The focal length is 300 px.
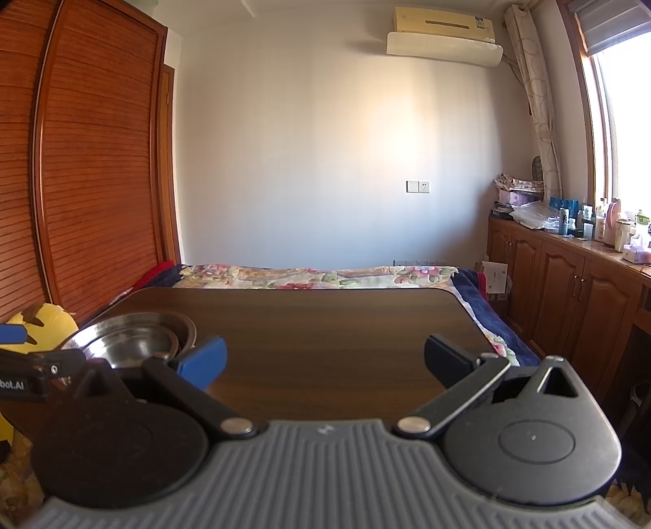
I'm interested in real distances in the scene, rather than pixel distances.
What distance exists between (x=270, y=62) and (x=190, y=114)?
0.78m

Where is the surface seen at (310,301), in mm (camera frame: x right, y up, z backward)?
(-31, -61, -532)

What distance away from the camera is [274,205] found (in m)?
2.21

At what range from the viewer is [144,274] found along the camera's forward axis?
1.21 metres

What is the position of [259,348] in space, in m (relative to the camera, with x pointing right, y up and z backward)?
(-0.090, -0.107, -0.378)

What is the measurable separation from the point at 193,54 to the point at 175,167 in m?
1.03

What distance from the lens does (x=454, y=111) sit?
1884mm

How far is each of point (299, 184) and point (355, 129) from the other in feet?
1.91

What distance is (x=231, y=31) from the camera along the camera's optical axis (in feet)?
6.04

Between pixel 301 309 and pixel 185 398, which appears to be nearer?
pixel 185 398

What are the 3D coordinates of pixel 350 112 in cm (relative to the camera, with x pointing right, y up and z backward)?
(15.9, 111.9, -197.7)

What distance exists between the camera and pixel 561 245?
1160mm

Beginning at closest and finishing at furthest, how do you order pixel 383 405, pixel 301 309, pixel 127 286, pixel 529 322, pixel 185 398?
pixel 185 398 → pixel 383 405 → pixel 301 309 → pixel 127 286 → pixel 529 322

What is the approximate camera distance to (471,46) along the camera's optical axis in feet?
4.97

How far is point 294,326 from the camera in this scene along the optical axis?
44.3 centimetres

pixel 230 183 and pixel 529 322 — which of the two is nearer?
pixel 529 322

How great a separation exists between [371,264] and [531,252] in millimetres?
1169

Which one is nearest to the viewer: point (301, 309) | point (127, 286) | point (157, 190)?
point (301, 309)

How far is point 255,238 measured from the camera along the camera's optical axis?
7.500ft

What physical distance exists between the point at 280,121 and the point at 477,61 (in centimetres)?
160.6

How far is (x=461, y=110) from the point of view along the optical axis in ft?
6.15

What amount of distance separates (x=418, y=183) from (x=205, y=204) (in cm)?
165.4
